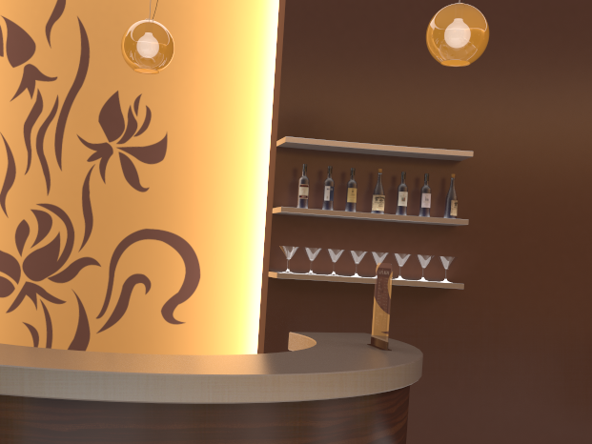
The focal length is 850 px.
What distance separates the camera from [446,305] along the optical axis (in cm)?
582

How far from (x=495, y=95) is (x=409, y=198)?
2.99ft

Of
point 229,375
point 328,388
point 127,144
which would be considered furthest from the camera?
point 127,144

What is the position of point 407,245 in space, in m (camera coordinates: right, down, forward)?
(0.76, 0.16, 5.81)

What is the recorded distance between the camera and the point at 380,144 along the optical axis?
5.80 m

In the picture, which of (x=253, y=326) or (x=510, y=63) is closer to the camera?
(x=510, y=63)

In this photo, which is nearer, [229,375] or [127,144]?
[229,375]

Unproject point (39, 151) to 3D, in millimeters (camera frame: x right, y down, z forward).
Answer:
(-1771, -484, 5802)

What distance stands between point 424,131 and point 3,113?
2.87 m

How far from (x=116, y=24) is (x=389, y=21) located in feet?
6.24

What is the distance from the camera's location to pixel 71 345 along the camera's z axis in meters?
5.86

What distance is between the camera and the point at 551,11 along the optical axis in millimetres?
5934

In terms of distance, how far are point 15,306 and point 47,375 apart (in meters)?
3.20

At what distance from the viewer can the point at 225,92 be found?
6321 mm

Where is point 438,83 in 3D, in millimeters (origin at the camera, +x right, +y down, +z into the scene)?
(967, -937, 5875)

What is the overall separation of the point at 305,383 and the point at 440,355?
298 cm

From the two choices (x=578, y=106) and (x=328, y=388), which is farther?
(x=578, y=106)

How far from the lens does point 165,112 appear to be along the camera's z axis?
6144 mm

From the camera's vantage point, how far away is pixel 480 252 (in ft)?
19.2

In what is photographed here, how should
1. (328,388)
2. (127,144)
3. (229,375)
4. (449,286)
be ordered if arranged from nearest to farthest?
(229,375) → (328,388) → (449,286) → (127,144)

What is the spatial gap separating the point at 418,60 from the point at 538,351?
2143 millimetres

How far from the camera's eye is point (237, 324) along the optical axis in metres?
6.32

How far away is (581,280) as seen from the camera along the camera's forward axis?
5.85 metres
